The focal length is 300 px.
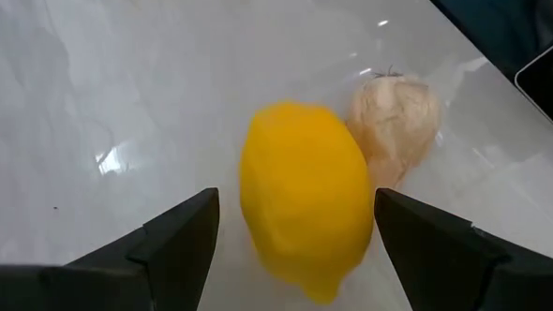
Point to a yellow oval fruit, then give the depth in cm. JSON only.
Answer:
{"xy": [308, 203], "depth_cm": 8.6}

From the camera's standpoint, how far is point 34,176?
0.404ft

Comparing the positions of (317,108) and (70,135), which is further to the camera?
(70,135)

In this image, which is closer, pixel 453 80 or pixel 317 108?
pixel 317 108

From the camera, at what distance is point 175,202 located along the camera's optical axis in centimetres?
12.5

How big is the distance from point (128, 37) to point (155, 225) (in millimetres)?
125

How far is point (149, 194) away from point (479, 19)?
525 mm

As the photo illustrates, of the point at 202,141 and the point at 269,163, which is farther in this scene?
the point at 202,141

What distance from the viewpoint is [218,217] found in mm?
103

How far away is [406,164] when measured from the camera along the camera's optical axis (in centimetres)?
11.5

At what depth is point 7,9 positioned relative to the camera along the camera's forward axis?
15.7 centimetres

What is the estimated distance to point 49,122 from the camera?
0.439ft

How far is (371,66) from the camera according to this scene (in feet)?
0.555

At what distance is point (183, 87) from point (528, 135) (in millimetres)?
181

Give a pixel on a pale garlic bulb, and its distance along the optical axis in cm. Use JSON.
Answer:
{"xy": [395, 127], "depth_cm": 10.9}

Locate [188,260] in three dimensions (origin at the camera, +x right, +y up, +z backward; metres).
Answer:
(-0.023, -0.027, -0.078)

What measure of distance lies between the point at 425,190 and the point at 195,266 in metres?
0.108

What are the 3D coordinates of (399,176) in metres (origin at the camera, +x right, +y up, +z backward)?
(0.047, -0.008, -0.117)

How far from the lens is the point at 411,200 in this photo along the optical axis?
0.093 m
